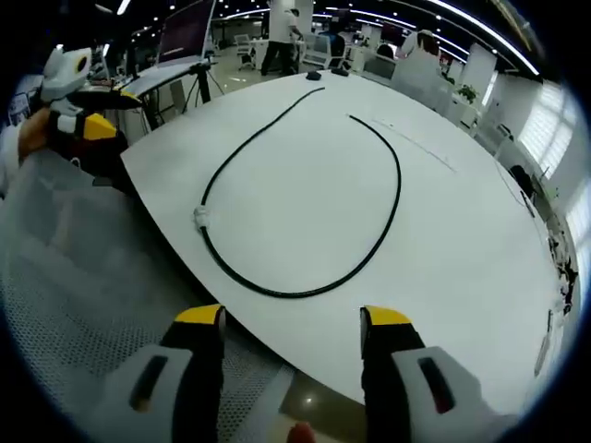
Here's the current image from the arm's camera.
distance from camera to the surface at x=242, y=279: 0.21 m
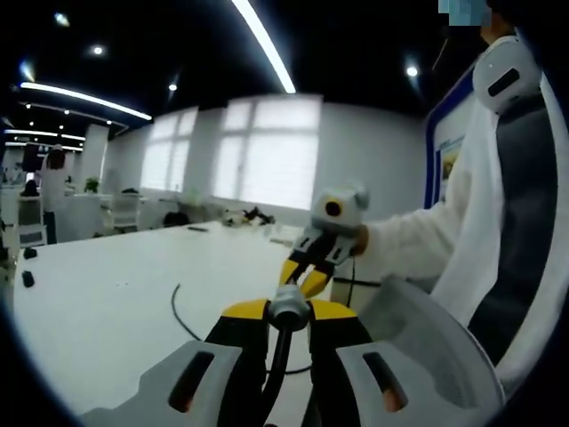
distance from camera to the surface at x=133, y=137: 3.40 m
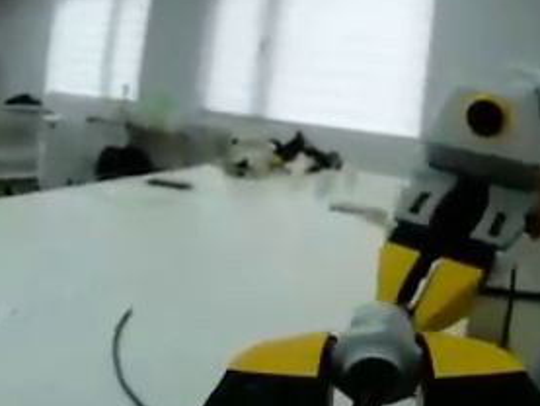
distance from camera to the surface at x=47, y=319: 0.54 m
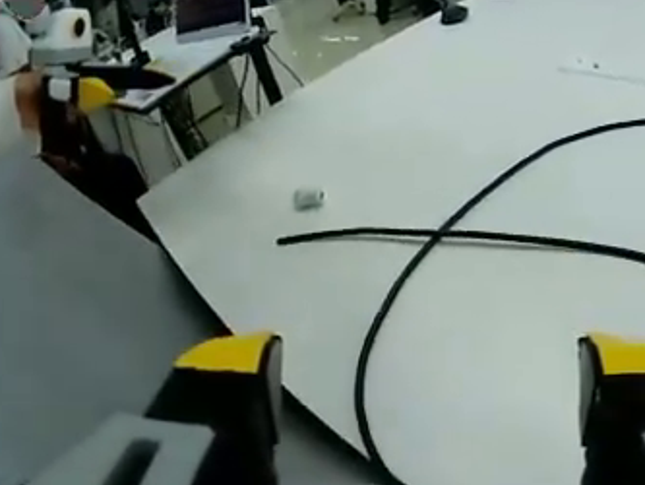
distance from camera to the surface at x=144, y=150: 1.69 m
